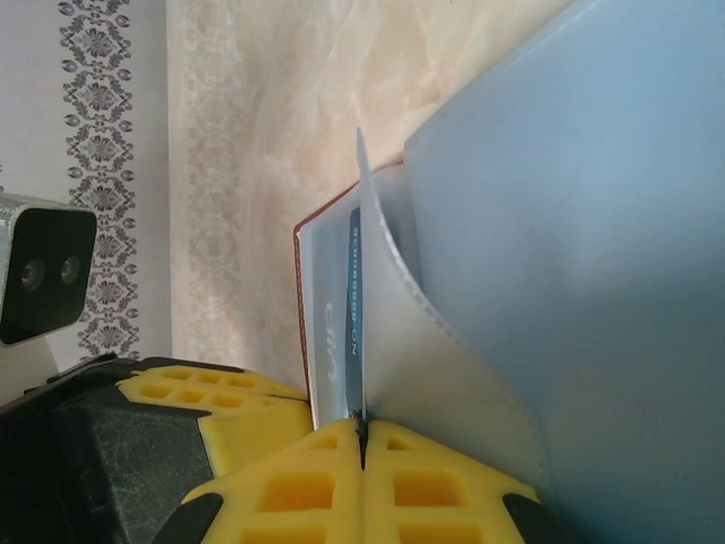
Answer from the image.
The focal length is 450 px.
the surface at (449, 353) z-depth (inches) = 3.0
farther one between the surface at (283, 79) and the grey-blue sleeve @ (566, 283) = surface at (283, 79)
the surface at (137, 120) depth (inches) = 21.5
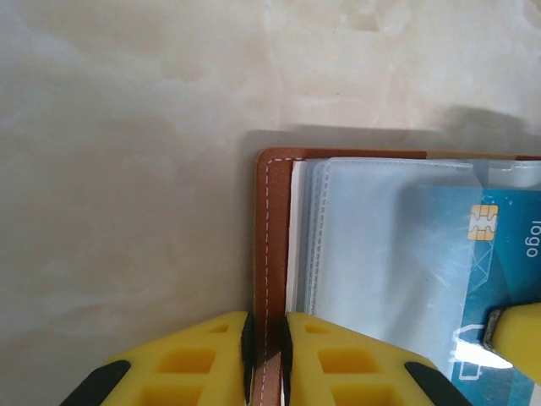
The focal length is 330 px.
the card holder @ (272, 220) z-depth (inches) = 3.5
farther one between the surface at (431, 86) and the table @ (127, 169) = surface at (431, 86)
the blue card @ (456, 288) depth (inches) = 4.2
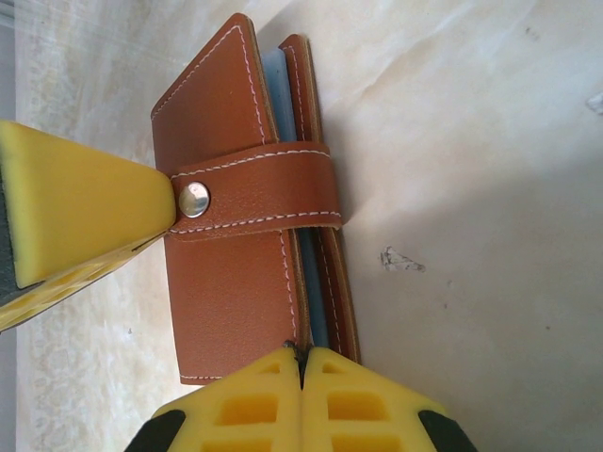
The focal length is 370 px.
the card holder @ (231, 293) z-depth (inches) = 4.4
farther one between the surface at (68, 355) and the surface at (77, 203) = surface at (68, 355)
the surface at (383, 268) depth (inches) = 3.6
